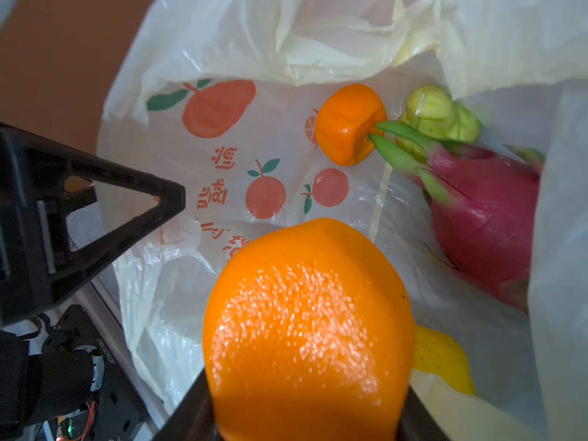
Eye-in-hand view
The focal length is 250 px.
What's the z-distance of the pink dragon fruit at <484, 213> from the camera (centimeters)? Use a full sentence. The range from the camera to the pink dragon fruit at <484, 213> is 15.4 centimeters.
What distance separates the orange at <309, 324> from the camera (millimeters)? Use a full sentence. The orange at <309, 324> appears at a camera distance of 65 millimeters.
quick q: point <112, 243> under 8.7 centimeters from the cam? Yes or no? No
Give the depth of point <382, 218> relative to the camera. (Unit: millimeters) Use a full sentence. Relative to the camera, point <382, 218> sits at a depth of 254 millimeters.
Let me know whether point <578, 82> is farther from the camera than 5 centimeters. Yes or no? Yes
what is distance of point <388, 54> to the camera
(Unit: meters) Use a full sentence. In camera coordinates, point <388, 54> has a depth of 0.106 meters.
